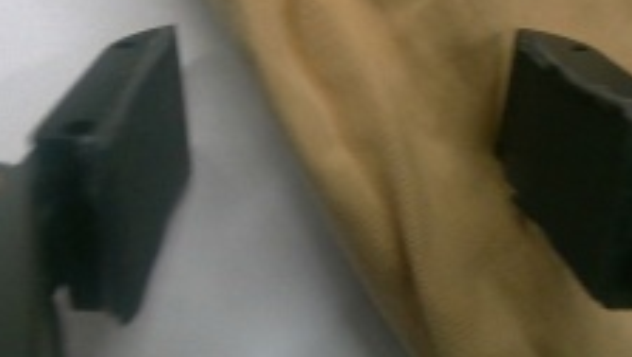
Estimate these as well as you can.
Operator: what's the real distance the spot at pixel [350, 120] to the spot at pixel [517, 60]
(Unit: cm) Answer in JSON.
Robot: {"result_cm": 2.9}
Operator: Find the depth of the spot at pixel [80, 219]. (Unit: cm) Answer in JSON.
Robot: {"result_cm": 7.6}
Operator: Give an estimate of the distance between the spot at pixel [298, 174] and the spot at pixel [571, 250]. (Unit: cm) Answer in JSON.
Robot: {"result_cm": 4.7}
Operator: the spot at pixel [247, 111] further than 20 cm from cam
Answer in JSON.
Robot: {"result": false}
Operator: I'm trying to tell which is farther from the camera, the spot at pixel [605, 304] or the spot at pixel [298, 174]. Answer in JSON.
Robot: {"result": "spot at pixel [298, 174]"}
